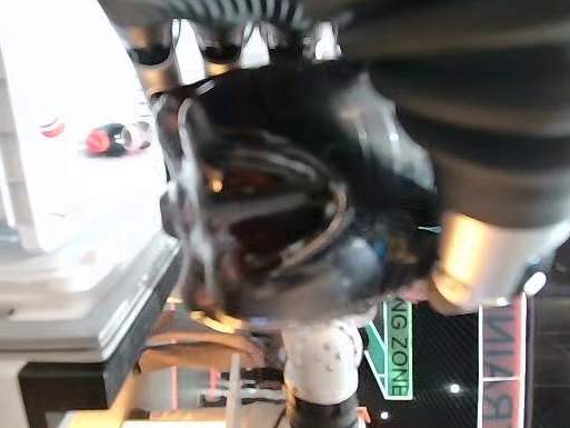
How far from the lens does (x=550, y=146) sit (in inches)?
2.24

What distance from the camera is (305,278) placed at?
8.3 cm

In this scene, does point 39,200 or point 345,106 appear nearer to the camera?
point 345,106

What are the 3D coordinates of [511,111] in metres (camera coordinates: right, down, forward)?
(0.033, -0.015, 0.055)

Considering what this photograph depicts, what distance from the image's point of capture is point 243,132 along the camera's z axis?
7.9 cm

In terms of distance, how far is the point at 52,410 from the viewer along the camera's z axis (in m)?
0.15

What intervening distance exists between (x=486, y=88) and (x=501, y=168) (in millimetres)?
14

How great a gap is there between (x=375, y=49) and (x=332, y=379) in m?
0.28

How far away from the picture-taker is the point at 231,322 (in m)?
0.09

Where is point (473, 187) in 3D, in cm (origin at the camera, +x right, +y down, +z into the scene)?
(3.5, -0.5, 6.7)

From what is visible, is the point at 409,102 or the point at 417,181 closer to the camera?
the point at 409,102

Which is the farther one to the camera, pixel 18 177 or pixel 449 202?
pixel 18 177

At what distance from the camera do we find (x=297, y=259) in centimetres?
8.2

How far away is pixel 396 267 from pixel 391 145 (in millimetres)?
30

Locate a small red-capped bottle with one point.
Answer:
(116, 138)

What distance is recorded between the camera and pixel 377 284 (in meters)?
0.09

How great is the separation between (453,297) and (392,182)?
32 millimetres

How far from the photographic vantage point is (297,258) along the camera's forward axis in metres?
0.08
